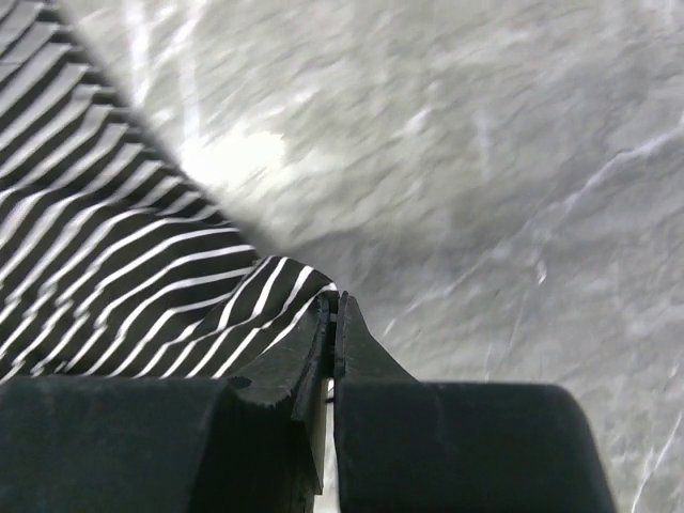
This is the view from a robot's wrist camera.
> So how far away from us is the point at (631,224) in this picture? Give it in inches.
6.9in
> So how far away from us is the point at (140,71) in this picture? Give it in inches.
6.8in
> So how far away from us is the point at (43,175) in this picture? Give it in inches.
7.2in
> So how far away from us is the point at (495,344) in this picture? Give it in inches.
7.6in
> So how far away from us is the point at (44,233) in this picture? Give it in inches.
7.4in
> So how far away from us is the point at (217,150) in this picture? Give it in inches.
7.0in
